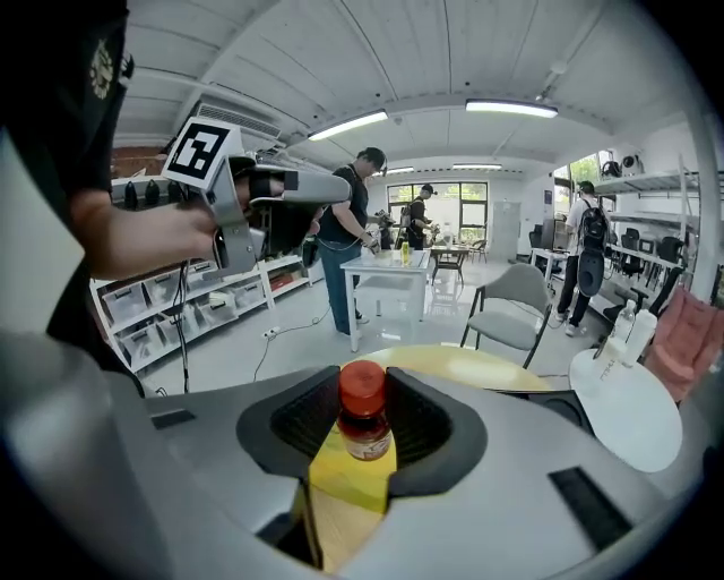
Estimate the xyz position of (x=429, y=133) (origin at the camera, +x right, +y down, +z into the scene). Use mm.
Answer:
(1284, -2941, 2551)

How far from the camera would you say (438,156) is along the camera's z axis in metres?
3.253

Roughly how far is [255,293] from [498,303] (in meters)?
3.556

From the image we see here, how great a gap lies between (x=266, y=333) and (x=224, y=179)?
2.018 metres

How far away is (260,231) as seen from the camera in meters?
0.157

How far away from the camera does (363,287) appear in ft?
4.512

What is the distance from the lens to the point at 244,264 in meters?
0.153

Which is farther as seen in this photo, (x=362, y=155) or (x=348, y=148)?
(x=348, y=148)

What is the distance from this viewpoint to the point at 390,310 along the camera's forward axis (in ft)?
7.256

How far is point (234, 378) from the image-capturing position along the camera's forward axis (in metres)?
1.177

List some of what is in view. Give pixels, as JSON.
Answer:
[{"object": "bottle", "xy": [364, 418]}, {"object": "yellow box", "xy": [348, 486]}]

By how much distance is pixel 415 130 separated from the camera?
8.268 feet

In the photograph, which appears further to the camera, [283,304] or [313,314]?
[283,304]

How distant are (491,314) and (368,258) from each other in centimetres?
103.9

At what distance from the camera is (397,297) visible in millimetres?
1194

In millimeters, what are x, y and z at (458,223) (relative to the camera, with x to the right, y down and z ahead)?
(3021, -1938, 4837)

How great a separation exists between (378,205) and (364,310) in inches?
166.28

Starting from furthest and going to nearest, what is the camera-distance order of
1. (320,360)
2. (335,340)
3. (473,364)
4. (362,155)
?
(335,340) > (320,360) > (362,155) > (473,364)
